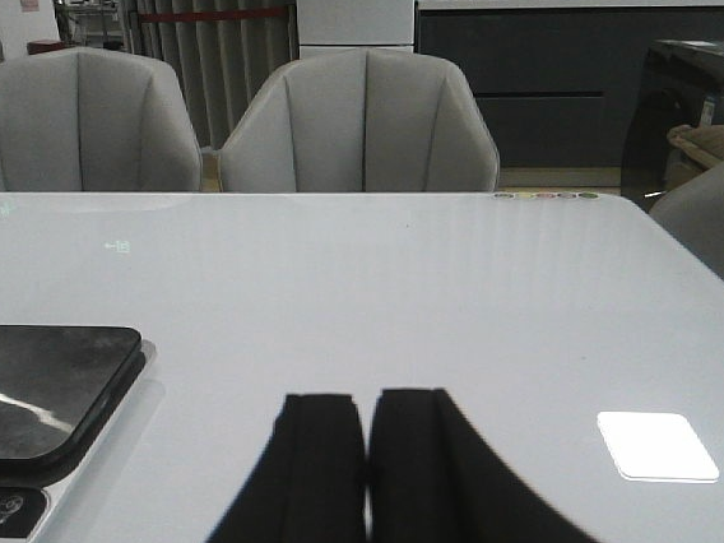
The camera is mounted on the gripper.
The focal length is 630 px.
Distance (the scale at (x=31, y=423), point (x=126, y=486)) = 6.5 centimeters
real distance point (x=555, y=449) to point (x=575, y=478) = 2.5 centimeters
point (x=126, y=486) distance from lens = 36.3 centimeters
